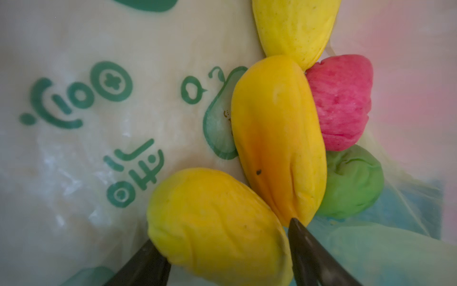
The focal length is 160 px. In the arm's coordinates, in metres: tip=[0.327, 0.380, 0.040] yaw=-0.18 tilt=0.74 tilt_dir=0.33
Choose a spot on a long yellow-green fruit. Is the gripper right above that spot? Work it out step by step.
Long yellow-green fruit: at (216, 230)
Where the gripper would land: (229, 227)
Error right in the picture ≈ -0.019 m
Error up in the picture ≈ 0.015 m
Picture right, in the arm's axes = (cos(yaw), sin(yaw)) = (cos(-0.18), sin(-0.18)) = (0.984, -0.179)
Picture up, in the arm's axes = (-sin(yaw), cos(yaw)) = (0.179, 0.984)
Move = error right * picture right + error up * picture up = -0.019 * (0.984, -0.179) + 0.015 * (0.179, 0.984) = (-0.016, 0.018) m
Goal = tip + move = (0.327, 0.380) + (-0.016, 0.018) = (0.311, 0.398) m
Length of the move = sqrt((-0.016)^2 + 0.018^2) = 0.024 m
Lined up (within 0.02 m)? 0.024 >= 0.02, so no
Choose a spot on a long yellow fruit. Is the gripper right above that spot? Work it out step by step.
Long yellow fruit: at (275, 120)
Where the gripper would land: (229, 227)
Error right in the picture ≈ 0.021 m
Error up in the picture ≈ 0.059 m
Picture right, in the arm's axes = (cos(yaw), sin(yaw)) = (cos(-0.18), sin(-0.18)) = (0.984, -0.179)
Picture up, in the arm's axes = (-sin(yaw), cos(yaw)) = (0.179, 0.984)
Move = error right * picture right + error up * picture up = 0.021 * (0.984, -0.179) + 0.059 * (0.179, 0.984) = (0.031, 0.054) m
Goal = tip + move = (0.327, 0.380) + (0.031, 0.054) = (0.358, 0.434) m
Length of the move = sqrt(0.031^2 + 0.054^2) = 0.062 m
Lined up (within 0.02 m)? 0.062 >= 0.02, so no
